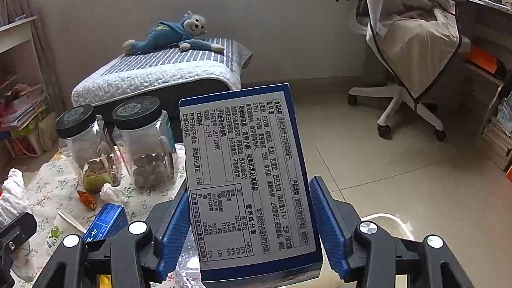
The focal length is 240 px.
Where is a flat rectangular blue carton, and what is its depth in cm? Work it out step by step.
Position in the image: (249, 176)
Opposite edges: (188, 201), (308, 179)
Span in pixels = sqrt((308 - 188)**2 + (201 - 179)**2) = 122 px
Physical span ~ 5.5 cm
Depth = focal length * physical span / span in pixels = 240 * 5.5 / 122 = 10.8 cm
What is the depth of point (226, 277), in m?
0.088
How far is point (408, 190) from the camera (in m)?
0.696
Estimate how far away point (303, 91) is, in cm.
138.3
